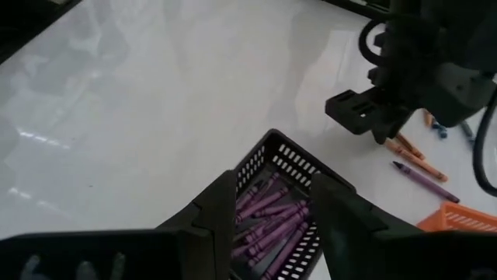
Which side of centre would the orange basket at pixel <456, 217> appear on in a copy of this photo wrongly mirrored left-to-right once, left or right?
left
In standard image coordinates, is the x value of the orange basket at pixel <456, 217> less than half the image width?
no
